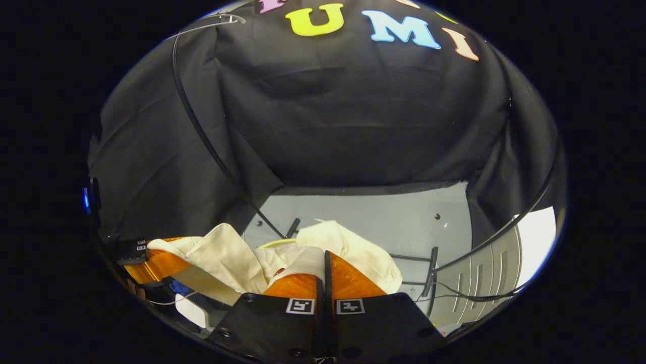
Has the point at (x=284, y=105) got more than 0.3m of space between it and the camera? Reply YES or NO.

YES

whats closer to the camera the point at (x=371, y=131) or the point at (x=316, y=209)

The point at (x=371, y=131)

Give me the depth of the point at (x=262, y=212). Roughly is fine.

Approx. 1.03m

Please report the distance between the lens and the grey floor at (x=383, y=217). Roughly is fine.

Approx. 0.91m

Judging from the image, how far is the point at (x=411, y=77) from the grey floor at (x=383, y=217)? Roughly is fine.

Approx. 0.89m

